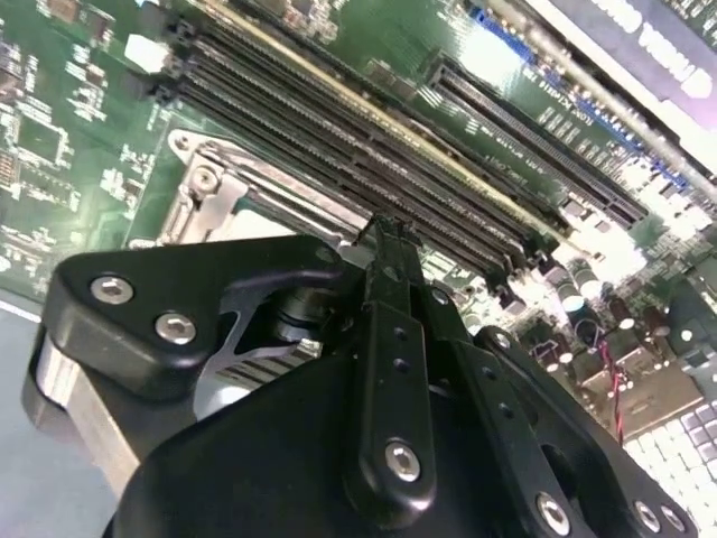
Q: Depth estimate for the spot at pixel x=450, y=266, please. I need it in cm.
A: It's 18.1 cm away.
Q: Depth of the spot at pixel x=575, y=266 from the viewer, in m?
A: 0.176 m, roughly.
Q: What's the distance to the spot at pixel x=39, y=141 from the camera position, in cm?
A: Approximately 15.9 cm.
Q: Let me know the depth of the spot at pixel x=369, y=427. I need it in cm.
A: I'd estimate 6.5 cm.
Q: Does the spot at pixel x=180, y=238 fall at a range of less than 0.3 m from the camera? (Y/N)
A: Y.
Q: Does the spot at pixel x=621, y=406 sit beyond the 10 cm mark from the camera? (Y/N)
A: Y.
